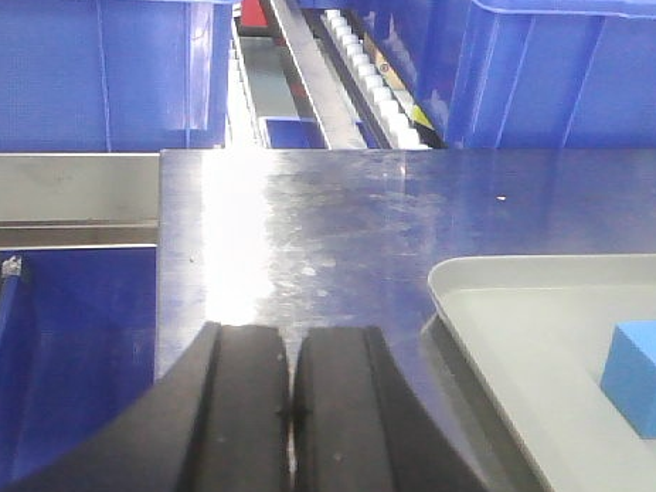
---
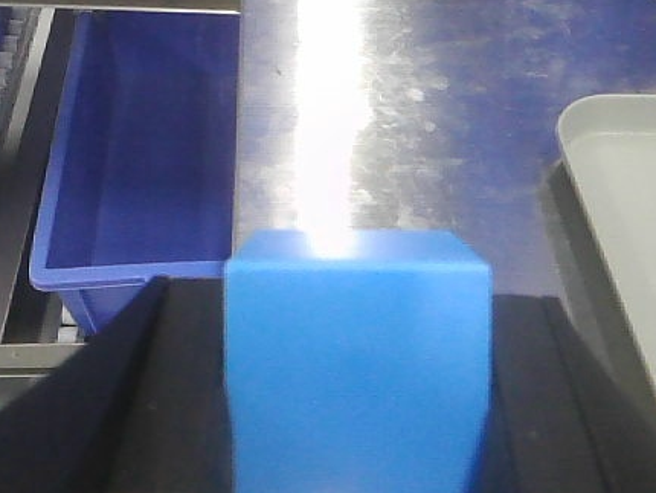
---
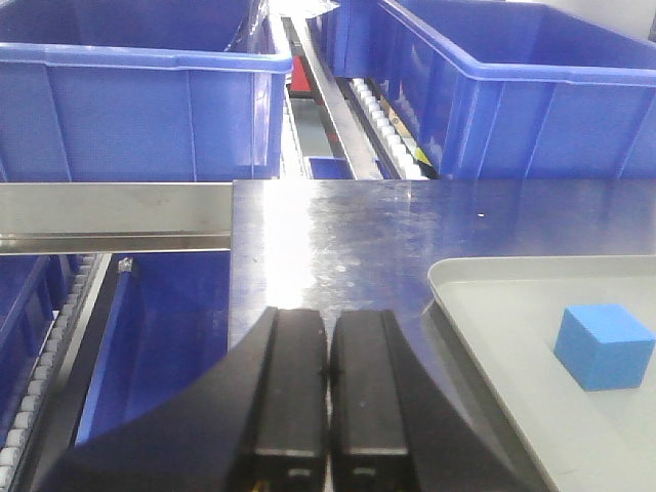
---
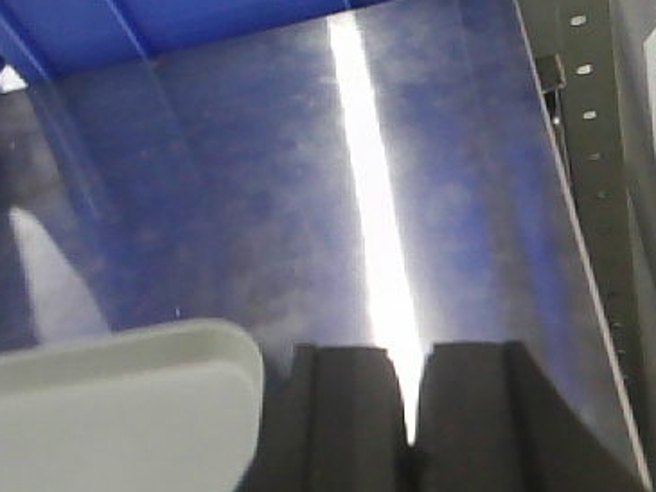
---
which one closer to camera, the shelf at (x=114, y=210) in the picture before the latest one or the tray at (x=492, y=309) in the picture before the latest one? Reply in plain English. Comparing the shelf at (x=114, y=210) in the picture before the latest one and the tray at (x=492, y=309) in the picture before the latest one, the smaller distance from the camera belongs to the tray.
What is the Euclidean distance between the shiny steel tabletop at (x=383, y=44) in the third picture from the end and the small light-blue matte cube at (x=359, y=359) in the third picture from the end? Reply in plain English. The actual distance between the shiny steel tabletop at (x=383, y=44) in the third picture from the end and the small light-blue matte cube at (x=359, y=359) in the third picture from the end is close to 33.2 cm.
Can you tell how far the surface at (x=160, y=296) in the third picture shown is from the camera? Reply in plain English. The z-distance from the camera to the surface at (x=160, y=296) in the third picture shown is 119.8 cm.
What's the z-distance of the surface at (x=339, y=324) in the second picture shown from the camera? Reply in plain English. The camera's distance to the surface at (x=339, y=324) in the second picture shown comes out to 9.5 cm.
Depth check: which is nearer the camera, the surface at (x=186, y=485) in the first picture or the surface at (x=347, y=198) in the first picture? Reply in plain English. Comparing the surface at (x=186, y=485) in the first picture and the surface at (x=347, y=198) in the first picture, the smaller distance from the camera belongs to the surface at (x=186, y=485) in the first picture.
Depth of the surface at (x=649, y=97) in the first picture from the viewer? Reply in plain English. The surface at (x=649, y=97) in the first picture is at a depth of 64.9 cm.
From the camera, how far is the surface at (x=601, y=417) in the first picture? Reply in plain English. Relative to the camera, the surface at (x=601, y=417) in the first picture sits at a depth of 32.6 cm.
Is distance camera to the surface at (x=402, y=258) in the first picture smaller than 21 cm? Nope
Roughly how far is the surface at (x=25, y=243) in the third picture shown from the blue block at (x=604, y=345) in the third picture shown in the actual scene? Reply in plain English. The surface at (x=25, y=243) in the third picture shown and the blue block at (x=604, y=345) in the third picture shown are 60.6 cm apart.
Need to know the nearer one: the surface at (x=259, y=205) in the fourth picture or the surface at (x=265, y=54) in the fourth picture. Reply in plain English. Of the surface at (x=265, y=54) in the fourth picture and the surface at (x=259, y=205) in the fourth picture, the one nearer the lens is the surface at (x=259, y=205) in the fourth picture.
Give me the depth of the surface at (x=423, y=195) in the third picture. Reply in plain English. The scene depth at the surface at (x=423, y=195) in the third picture is 57.7 cm.
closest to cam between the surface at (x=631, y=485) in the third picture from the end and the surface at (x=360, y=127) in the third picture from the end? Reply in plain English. Between the surface at (x=631, y=485) in the third picture from the end and the surface at (x=360, y=127) in the third picture from the end, the one that comes first in depth is the surface at (x=631, y=485) in the third picture from the end.
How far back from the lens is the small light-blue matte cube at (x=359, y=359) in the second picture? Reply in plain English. The small light-blue matte cube at (x=359, y=359) in the second picture has a depth from the camera of 9.6 cm.
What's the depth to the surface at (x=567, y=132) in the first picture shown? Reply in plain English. The range from the camera to the surface at (x=567, y=132) in the first picture shown is 65.0 cm.
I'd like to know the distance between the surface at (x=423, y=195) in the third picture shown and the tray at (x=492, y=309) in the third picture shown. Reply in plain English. The distance of the surface at (x=423, y=195) in the third picture shown from the tray at (x=492, y=309) in the third picture shown is about 22.8 cm.
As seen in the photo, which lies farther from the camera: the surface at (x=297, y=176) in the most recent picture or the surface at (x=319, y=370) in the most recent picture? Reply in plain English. When the surface at (x=297, y=176) in the most recent picture and the surface at (x=319, y=370) in the most recent picture are compared by camera distance, the farther is the surface at (x=297, y=176) in the most recent picture.
